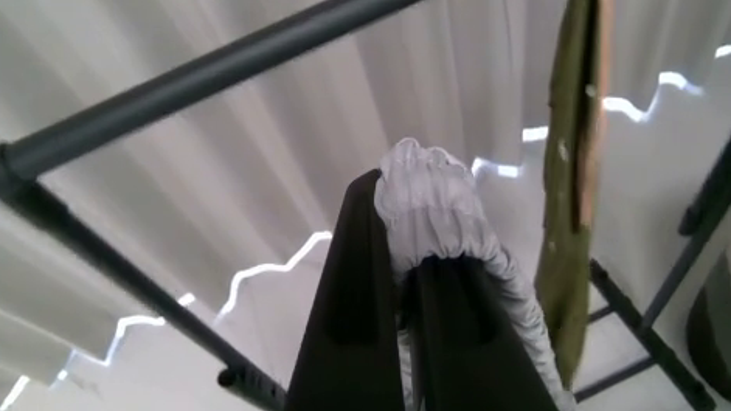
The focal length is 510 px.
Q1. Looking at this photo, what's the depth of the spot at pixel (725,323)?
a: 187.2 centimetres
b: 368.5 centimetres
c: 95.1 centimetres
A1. c

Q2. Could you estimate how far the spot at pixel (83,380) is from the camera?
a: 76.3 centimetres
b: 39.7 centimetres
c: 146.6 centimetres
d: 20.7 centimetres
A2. c

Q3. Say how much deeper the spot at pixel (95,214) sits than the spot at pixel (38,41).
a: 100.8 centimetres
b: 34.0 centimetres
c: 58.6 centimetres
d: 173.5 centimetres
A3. b

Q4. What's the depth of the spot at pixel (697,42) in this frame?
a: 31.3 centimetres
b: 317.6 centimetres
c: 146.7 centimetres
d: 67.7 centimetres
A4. c

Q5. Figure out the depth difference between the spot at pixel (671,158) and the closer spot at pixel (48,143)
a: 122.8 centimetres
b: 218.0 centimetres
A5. a

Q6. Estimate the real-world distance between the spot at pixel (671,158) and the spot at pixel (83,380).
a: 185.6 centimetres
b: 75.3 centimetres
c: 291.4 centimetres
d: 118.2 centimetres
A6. a

